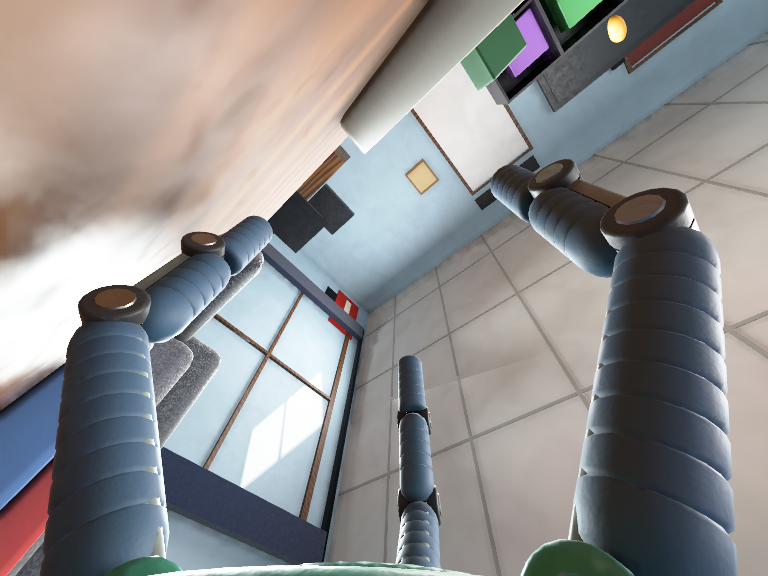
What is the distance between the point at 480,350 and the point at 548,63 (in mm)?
2366

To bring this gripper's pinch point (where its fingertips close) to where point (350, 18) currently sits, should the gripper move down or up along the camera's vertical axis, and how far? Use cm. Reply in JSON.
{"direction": "up", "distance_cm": 7.6}

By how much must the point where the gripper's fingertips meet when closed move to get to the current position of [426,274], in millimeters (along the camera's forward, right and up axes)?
(4480, 654, 199)

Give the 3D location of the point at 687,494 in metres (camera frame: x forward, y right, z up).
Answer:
(0.035, 0.036, -0.024)

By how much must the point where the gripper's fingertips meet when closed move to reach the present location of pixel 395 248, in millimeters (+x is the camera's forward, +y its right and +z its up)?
(4318, 168, 579)

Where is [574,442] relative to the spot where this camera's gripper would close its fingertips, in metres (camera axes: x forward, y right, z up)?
(1.563, 1.093, -0.899)

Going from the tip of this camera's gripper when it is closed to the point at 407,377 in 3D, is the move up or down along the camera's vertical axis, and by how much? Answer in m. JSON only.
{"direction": "down", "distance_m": 0.065}

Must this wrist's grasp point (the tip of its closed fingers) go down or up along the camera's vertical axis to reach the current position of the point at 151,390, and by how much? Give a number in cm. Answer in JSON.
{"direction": "down", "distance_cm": 3.4}

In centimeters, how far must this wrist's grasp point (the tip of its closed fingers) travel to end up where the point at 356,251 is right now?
443.1

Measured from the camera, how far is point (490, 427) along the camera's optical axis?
84.77 inches

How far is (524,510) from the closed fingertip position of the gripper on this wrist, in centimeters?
210.1

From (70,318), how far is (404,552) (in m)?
0.149

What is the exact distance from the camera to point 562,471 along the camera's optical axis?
167.3cm

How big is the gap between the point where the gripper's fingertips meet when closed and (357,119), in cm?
14.8

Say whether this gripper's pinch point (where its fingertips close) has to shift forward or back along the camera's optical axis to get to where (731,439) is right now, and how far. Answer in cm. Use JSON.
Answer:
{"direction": "forward", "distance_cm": 115.8}

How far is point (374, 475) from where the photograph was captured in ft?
8.487

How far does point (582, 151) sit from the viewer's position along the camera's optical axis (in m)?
3.697

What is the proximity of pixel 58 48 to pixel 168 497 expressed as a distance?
7.907 ft

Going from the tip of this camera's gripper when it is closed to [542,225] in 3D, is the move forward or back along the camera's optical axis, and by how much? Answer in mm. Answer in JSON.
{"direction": "back", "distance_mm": 75}

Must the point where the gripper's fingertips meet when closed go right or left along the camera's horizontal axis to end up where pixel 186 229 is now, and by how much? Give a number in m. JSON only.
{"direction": "left", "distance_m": 0.097}
